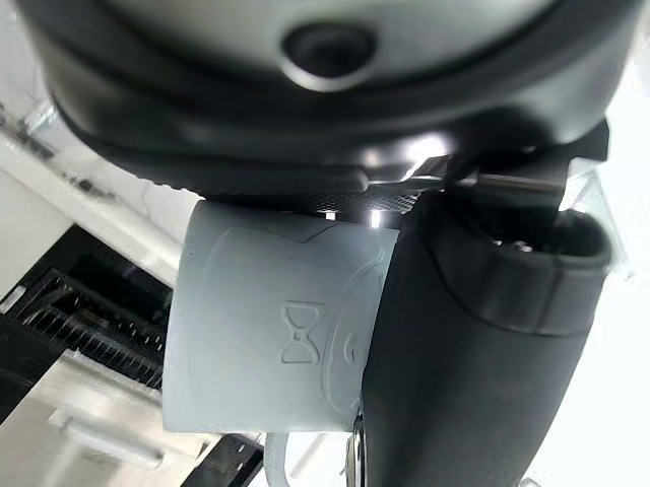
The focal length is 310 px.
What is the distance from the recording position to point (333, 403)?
87mm

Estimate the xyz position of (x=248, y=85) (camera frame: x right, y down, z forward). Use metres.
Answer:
(-0.014, -0.026, 0.047)

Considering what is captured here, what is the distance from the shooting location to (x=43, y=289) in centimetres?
62.1

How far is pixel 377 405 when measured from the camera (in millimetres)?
82

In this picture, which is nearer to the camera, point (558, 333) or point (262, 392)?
point (558, 333)

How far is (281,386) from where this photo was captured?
8.5 centimetres

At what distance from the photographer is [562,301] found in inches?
2.37

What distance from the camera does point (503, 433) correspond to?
0.071 meters

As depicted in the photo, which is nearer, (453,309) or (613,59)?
(613,59)

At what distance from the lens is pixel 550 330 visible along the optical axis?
0.206 feet

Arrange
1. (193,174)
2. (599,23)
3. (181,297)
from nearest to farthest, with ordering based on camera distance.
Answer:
(599,23)
(193,174)
(181,297)

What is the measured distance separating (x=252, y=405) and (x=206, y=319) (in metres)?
0.027

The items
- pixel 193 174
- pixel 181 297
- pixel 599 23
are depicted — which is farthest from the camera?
pixel 181 297

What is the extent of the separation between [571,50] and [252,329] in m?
0.085

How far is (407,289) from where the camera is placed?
0.074 metres

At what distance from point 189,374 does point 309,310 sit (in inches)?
1.45

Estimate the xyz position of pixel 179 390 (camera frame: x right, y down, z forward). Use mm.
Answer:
(-44, 36, 83)

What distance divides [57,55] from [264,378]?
0.078m

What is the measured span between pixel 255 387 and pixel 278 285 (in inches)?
1.13

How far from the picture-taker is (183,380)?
83 millimetres

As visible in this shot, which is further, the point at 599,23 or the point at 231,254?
the point at 231,254

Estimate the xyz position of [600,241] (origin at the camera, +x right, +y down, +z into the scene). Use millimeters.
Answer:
(52, -3, 60)

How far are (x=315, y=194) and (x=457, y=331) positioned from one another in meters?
0.048
